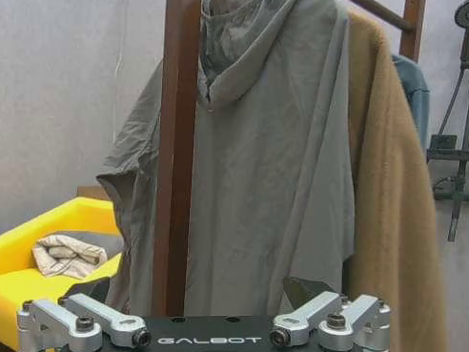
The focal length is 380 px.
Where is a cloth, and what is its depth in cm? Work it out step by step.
Location: (396, 266)
Opposite edges: (355, 221), (435, 213)
Span in the image = sqrt((435 - 355)**2 + (221 - 213)**2) = 80 px
Real span ~ 10.1 cm
Depth = focal length * real span / span in the image = 380 * 10.1 / 80 = 48.0 cm
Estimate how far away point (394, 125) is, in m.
0.443
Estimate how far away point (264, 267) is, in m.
0.482
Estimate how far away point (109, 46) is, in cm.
254.6
